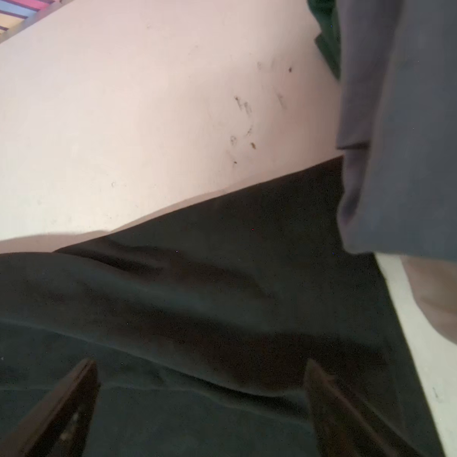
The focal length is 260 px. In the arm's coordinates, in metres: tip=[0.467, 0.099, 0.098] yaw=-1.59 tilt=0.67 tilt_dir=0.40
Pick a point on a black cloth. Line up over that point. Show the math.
Black cloth: pixel (201, 302)
Where the gripper would land: (232, 325)
Gap right in the picture ≈ -0.020 m
Gap up in the picture ≈ 0.014 m
Picture right, in the arm's axes = (cos(yaw), sin(yaw)) = (cos(-1.59), sin(-1.59)) = (-0.019, -1.000)
Picture up, in the arm's axes = (-sin(yaw), cos(yaw)) = (1.000, -0.019)
Move = gap right × picture right + gap up × picture up = -0.020 × (-0.019, -1.000) + 0.014 × (1.000, -0.019) = (0.014, 0.020) m
Goal = tip + move = (0.467, 0.099) + (0.014, 0.020) = (0.481, 0.119) m
Distance to move = √(0.014² + 0.020²) = 0.024 m
Lined up before moving (within 0.02 m)? 0.024 ≥ 0.02, so no
